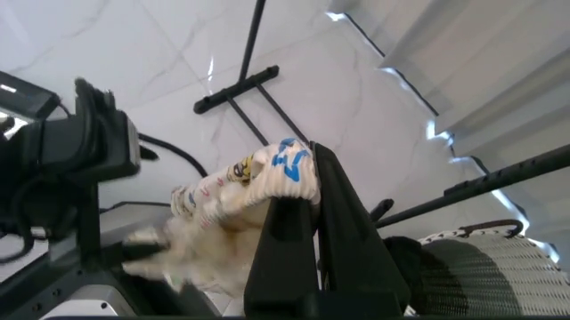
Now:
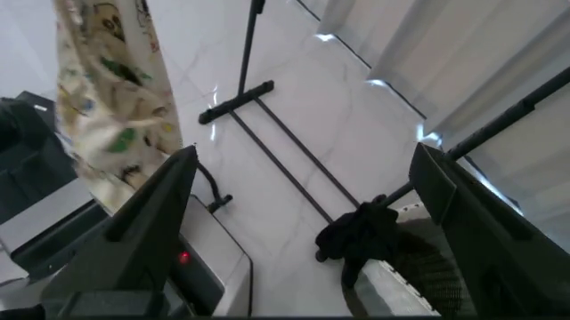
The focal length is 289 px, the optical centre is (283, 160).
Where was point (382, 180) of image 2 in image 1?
[391, 181]
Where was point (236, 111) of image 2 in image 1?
[236, 100]
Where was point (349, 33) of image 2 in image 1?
[363, 13]
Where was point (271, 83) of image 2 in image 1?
[275, 68]
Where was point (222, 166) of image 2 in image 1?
[219, 163]
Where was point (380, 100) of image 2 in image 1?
[391, 91]
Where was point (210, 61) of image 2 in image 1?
[208, 39]
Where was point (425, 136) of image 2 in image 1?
[436, 135]
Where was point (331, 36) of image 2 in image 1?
[342, 16]
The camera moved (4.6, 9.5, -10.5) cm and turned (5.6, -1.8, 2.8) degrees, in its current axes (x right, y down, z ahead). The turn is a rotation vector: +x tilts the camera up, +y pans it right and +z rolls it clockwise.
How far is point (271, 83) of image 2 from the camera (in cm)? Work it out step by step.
Match in image 1: (275, 68)
Lens distortion: small
Without the rotation = (275, 68) rotated by (-5.6, 1.8, -2.8) degrees = (280, 99)
Disparity in y = 99 - 83 = 16 px
Pixels from centre = 99 - 160 = -61 px
Depth = (focal length * move down - pixels from centre * move ahead) / disparity = (289 * 9.5 - (-61) * (-10.5)) / 16 = (2745.5 - 640.5) / 16 = 2105 / 16 = 131.6 cm
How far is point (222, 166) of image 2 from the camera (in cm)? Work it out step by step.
Match in image 1: (219, 163)
Lens distortion: small
Without the rotation = (219, 163) rotated by (-5.6, 1.8, -2.8) degrees = (229, 194)
Disparity in y = 194 - 166 = 28 px
Pixels from centre = 194 - 160 = 34 px
Depth = (focal length * move down - pixels from centre * move ahead) / disparity = (289 * 9.5 - 34 * (-10.5)) / 28 = (2745.5 - (-357)) / 28 = 3102.5 / 28 = 110.8 cm
